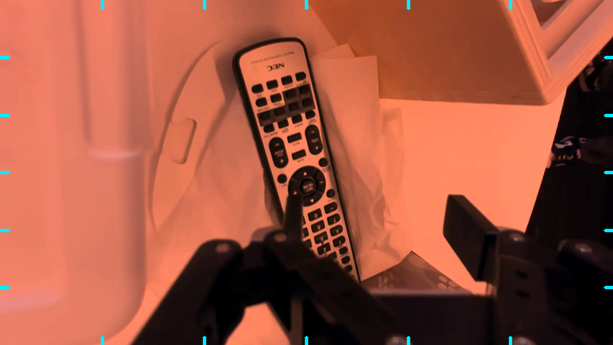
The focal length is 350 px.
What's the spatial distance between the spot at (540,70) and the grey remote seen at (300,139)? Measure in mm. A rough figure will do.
140mm
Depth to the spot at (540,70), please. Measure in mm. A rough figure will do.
152mm
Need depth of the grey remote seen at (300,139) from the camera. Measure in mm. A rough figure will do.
241mm
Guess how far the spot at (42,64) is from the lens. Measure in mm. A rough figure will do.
103mm
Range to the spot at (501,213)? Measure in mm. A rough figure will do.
375mm
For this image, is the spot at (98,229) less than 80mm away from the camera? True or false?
false
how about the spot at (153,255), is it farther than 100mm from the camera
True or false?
true
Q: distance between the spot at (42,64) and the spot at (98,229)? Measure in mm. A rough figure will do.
53mm
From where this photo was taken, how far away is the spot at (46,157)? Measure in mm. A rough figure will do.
109mm
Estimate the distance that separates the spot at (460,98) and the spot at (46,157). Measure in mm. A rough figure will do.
195mm
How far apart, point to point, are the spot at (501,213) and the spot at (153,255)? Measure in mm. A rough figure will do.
339mm
